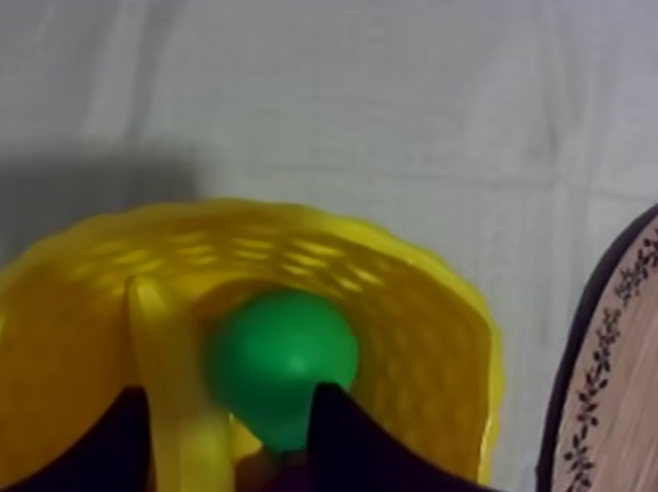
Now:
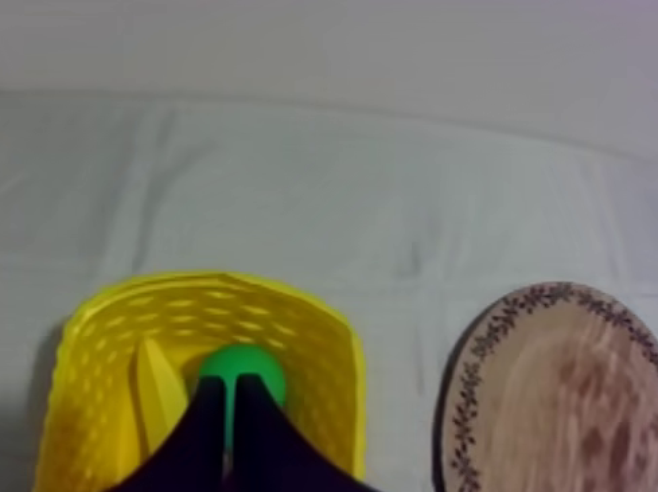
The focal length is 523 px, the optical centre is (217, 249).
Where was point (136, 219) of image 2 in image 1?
[135, 59]
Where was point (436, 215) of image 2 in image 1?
[578, 73]
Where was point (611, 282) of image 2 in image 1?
out of view
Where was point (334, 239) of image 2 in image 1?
[439, 95]
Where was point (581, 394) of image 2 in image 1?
out of view
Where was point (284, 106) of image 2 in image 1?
out of view
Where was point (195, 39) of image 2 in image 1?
out of view
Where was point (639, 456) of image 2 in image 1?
out of view
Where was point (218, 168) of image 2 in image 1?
out of view
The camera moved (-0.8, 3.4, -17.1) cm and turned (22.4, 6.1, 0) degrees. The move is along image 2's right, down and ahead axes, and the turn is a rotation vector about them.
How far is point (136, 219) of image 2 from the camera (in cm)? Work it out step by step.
Match in image 1: (135, 59)
Lens distortion: too large to triangulate
Depth ≈ 49.0 cm
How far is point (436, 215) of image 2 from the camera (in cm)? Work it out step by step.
Match in image 1: (578, 73)
Lens distortion: too large to triangulate
Depth ≈ 50.0 cm
